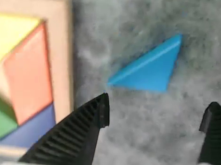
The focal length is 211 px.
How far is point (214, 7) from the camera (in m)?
0.106
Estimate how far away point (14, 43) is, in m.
0.109
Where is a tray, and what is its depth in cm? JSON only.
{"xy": [64, 40], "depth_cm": 10.8}
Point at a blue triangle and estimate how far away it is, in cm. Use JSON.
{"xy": [151, 70], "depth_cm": 11.7}
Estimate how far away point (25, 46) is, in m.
0.111
